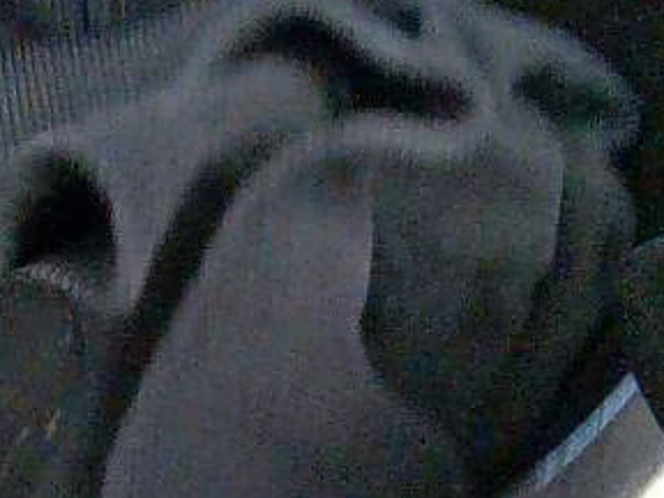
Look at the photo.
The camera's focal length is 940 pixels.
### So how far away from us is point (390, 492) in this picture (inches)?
4.8 in

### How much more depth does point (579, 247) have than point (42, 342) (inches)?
2.7 in

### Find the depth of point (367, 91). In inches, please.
5.3 in

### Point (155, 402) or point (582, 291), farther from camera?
Point (582, 291)

